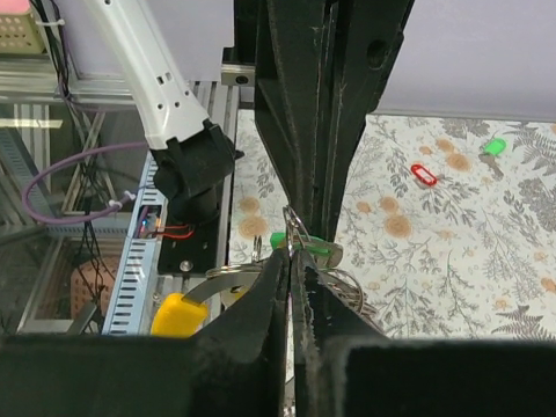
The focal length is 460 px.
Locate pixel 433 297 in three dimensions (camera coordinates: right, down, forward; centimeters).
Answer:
(19.5, 11.1, 56.1)

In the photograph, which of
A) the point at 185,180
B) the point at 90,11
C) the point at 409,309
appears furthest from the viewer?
the point at 409,309

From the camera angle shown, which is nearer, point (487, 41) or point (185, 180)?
point (185, 180)

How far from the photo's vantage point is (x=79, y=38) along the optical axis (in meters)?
0.75

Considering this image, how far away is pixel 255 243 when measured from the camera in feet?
2.00

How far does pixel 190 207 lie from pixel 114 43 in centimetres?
21.1

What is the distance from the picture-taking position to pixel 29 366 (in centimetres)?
3.4

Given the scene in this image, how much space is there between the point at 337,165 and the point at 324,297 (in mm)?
79

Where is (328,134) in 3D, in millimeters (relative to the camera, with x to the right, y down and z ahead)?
(19, -27, 168)

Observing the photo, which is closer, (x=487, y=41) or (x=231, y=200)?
(x=231, y=200)

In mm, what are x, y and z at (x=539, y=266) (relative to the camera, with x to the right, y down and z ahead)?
(353, 79, 597)

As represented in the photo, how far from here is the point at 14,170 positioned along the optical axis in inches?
26.93

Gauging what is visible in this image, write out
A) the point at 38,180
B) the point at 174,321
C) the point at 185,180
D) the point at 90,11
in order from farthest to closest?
the point at 38,180 → the point at 185,180 → the point at 90,11 → the point at 174,321

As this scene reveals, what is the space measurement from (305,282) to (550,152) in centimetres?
79.3

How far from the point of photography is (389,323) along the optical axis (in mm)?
537

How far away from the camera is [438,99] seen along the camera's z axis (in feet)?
2.78

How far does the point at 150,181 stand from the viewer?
25.96 inches

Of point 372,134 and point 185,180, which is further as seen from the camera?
point 372,134

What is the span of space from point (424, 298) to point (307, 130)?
0.45m

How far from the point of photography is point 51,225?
607mm

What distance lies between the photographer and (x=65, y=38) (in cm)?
74.4

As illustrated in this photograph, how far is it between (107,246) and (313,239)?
48.6 centimetres

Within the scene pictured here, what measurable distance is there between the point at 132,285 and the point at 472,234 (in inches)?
18.01
